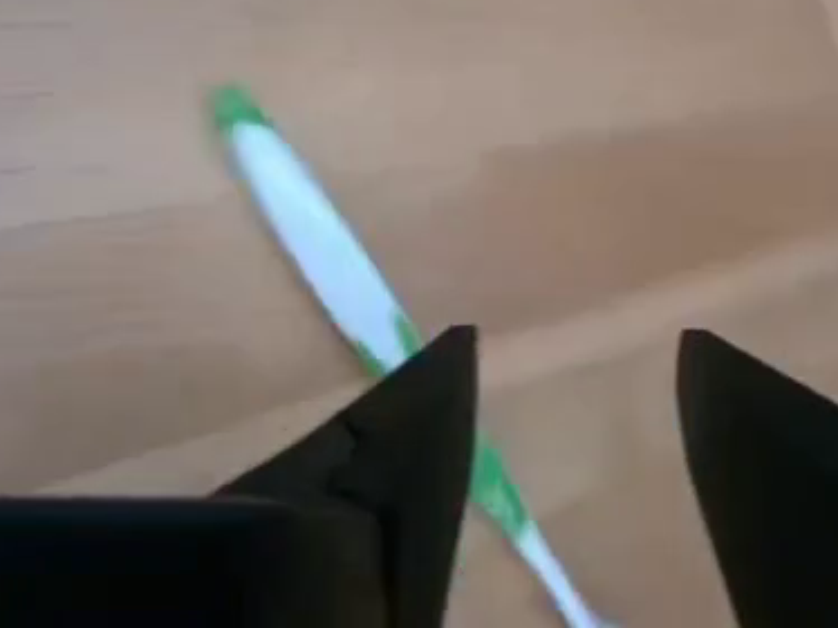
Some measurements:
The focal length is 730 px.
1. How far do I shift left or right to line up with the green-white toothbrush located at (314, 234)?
Left: 54 millimetres
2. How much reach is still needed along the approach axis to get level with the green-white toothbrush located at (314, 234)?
56 millimetres
